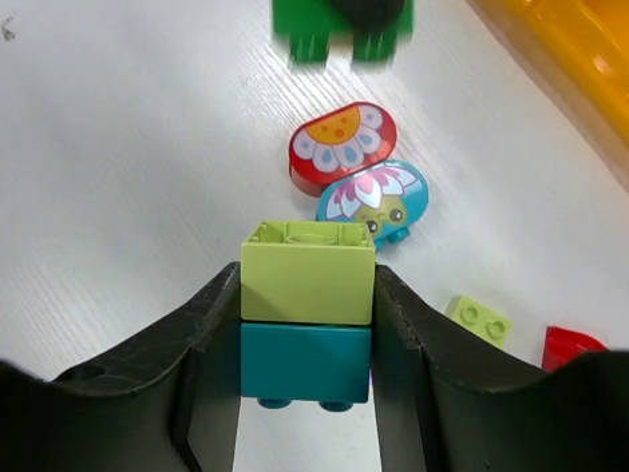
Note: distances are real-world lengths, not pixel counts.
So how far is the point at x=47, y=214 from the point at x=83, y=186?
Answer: 0.026 m
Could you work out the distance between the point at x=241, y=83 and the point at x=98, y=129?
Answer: 0.093 m
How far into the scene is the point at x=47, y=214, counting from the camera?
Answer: 0.310 m
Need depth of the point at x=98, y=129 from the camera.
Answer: 0.320 m
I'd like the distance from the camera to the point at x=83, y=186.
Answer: 0.314 m
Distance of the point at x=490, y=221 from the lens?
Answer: 0.320 m
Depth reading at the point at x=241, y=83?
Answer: 0.329 m
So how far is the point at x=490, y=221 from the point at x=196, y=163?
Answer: 0.182 m
